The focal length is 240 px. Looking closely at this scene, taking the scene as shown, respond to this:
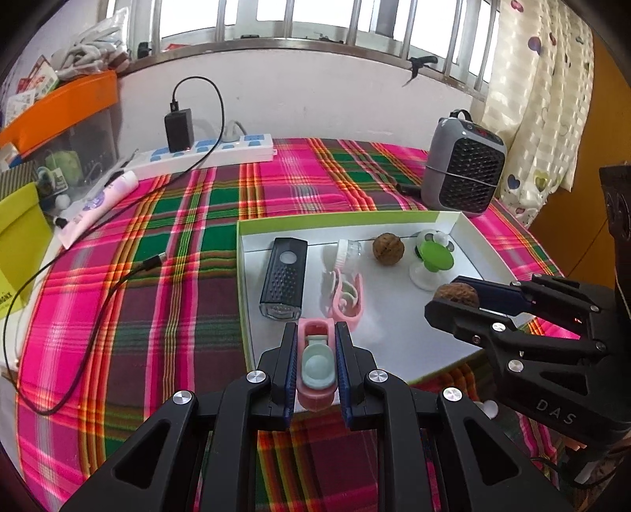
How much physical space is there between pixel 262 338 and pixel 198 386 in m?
0.055

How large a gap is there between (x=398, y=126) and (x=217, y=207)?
50.6 centimetres

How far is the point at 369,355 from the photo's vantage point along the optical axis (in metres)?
0.095

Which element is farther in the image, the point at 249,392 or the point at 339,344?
the point at 339,344

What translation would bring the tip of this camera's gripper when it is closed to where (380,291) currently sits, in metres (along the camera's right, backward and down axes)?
(0.054, -0.065, -0.015)

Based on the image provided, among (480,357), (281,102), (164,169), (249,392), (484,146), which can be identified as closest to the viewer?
(249,392)

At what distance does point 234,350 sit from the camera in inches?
5.89

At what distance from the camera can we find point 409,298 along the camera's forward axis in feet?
0.634

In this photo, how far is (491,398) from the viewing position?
0.132 m

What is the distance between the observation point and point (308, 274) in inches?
7.82

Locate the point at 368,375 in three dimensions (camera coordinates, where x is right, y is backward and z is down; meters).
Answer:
(0.018, -0.078, 0.038)

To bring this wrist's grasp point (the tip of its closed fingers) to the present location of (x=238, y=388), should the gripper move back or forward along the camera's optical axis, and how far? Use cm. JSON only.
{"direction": "back", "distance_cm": 5.9}

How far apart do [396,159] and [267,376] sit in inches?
18.11

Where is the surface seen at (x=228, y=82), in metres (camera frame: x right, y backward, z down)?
(-0.176, -0.364, -0.378)

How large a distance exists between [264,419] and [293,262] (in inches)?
4.83

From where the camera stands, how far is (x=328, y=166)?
35.5 cm

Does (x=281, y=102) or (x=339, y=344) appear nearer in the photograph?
(x=339, y=344)

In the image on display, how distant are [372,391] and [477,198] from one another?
0.306 m

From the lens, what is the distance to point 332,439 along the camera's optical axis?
4.59 inches

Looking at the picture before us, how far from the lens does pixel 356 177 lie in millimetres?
337

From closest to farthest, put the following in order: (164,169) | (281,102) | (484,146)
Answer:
(484,146)
(164,169)
(281,102)

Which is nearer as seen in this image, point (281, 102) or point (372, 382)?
point (372, 382)

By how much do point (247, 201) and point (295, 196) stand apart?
5.7cm

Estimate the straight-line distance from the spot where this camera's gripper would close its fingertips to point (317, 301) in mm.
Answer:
52

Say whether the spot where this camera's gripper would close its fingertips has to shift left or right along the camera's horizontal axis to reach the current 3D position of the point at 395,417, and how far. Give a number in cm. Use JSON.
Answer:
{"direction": "right", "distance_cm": 2.3}

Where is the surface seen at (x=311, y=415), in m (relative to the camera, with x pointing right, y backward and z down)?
(-0.002, -0.124, 0.086)

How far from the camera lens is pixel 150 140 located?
39.2cm
